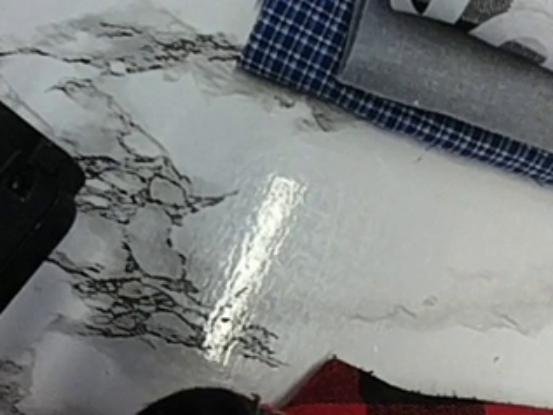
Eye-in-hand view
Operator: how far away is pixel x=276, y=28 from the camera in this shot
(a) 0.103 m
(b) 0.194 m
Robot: b
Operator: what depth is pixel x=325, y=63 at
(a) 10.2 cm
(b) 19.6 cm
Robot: b
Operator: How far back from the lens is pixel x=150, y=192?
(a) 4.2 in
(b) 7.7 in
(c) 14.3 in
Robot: b
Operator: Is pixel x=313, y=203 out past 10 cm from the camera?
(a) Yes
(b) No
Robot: a
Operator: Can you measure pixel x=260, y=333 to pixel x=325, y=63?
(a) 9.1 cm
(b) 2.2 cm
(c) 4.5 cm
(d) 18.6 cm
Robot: a
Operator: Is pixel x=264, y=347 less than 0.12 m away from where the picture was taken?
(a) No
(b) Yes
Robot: a
